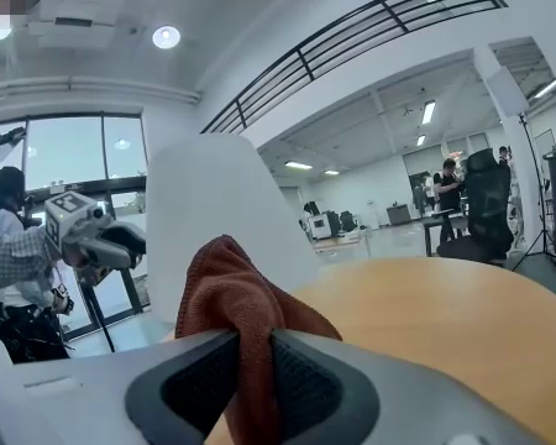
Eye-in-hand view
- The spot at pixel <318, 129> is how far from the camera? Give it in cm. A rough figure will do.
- It's about 318 centimetres away.
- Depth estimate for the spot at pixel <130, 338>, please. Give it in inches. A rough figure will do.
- The spot at pixel <130, 338> sits about 69 inches away.
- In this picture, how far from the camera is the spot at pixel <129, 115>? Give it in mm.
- That's 3220 millimetres.
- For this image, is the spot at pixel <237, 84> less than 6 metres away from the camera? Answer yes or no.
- Yes
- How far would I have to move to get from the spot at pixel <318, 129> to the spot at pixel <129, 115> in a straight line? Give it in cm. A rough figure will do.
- It's about 414 centimetres.
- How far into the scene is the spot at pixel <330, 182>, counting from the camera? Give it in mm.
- The spot at pixel <330, 182> sits about 6287 millimetres away.
